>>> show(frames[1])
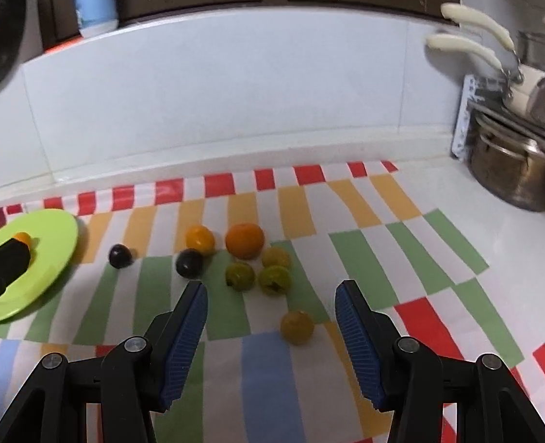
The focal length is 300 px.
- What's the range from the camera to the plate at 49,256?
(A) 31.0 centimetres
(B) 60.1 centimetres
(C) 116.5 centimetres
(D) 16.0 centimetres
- A
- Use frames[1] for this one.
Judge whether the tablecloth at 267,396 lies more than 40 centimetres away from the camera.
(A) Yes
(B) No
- B
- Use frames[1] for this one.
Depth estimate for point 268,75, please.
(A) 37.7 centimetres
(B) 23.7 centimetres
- A
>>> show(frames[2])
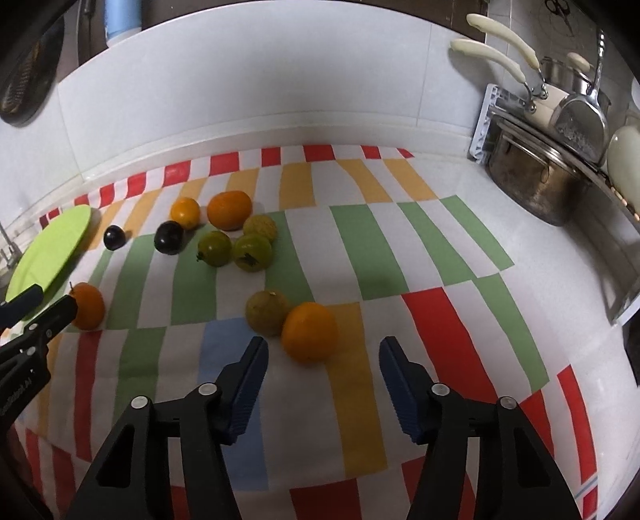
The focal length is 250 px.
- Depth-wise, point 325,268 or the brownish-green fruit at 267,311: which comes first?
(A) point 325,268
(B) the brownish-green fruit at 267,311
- B
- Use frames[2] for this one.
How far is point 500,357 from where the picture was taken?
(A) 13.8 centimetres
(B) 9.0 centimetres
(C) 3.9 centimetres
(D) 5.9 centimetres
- A
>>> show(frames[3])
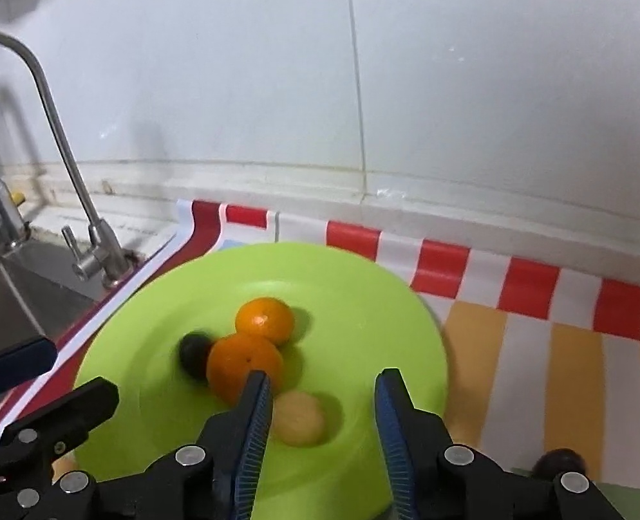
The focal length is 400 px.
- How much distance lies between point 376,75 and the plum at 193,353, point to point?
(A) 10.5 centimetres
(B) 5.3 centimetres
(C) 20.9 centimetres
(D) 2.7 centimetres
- C
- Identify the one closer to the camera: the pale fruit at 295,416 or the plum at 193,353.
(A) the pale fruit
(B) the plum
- A
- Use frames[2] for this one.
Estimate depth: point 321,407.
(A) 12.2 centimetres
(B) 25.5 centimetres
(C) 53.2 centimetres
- A
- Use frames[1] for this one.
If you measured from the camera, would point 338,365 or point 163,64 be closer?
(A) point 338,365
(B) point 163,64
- A
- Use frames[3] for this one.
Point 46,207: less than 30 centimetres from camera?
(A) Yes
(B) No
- B
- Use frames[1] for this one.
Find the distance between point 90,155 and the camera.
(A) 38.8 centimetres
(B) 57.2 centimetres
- A
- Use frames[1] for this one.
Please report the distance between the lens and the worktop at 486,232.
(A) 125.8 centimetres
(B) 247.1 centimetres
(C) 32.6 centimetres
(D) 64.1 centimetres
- C
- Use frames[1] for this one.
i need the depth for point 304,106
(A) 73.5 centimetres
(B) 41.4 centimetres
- B
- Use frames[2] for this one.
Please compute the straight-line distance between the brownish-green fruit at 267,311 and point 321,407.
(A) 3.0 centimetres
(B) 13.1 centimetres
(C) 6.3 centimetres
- C
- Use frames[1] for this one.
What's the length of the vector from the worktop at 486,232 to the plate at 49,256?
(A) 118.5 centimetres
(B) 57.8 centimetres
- B
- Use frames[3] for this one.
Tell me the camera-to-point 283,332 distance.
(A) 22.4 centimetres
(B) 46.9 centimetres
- A
